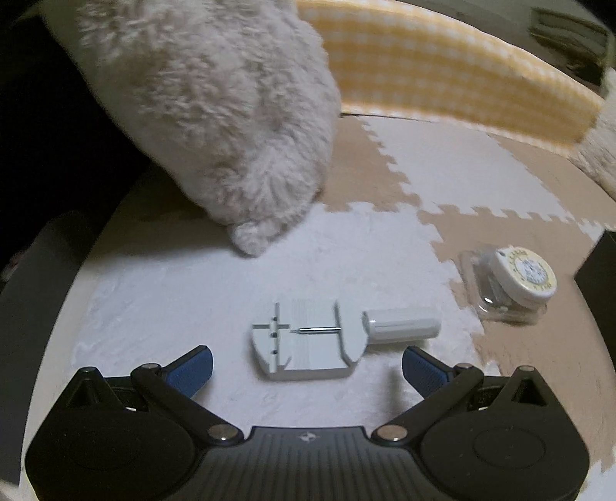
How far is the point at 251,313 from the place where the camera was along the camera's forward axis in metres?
0.185

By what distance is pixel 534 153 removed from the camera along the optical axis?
16.94 inches

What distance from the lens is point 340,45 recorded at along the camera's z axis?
13.36 inches

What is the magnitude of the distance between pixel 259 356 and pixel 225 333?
39 mm

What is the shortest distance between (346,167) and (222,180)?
18.1 cm

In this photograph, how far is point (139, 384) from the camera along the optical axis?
79mm

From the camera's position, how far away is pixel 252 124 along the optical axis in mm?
167

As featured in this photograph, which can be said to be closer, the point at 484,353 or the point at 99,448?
the point at 99,448

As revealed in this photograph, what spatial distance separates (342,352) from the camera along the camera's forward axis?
0.492 feet

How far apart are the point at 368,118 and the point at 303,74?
283 millimetres

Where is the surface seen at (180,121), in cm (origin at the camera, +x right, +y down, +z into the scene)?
(-7.4, -9.3, 13.7)

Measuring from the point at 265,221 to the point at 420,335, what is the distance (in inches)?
5.37

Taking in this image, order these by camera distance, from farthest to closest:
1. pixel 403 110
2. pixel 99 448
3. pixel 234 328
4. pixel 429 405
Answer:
pixel 403 110
pixel 234 328
pixel 429 405
pixel 99 448

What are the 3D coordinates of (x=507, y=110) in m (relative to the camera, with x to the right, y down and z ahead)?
(0.416, -0.353, 0.409)

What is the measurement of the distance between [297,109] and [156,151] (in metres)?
0.114

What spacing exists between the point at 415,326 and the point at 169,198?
0.267 m

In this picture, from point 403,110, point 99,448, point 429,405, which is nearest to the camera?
point 99,448

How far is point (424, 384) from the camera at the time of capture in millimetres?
111

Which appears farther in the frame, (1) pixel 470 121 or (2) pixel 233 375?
(1) pixel 470 121

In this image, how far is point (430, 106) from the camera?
17.28 inches

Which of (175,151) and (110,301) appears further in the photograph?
(110,301)

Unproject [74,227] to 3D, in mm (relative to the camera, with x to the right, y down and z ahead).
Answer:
(-218, -49, 200)

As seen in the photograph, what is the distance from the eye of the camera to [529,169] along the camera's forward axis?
1.207ft
